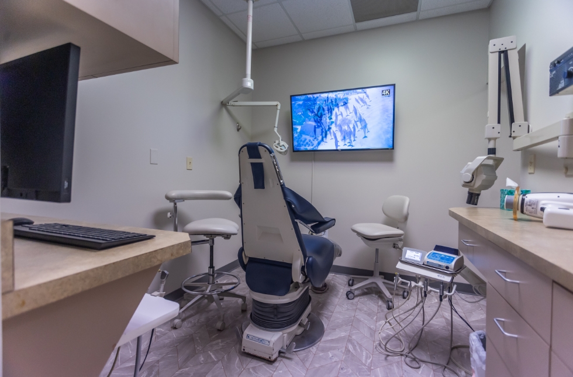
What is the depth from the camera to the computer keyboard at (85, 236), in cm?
60.9
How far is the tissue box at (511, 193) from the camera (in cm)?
153.0
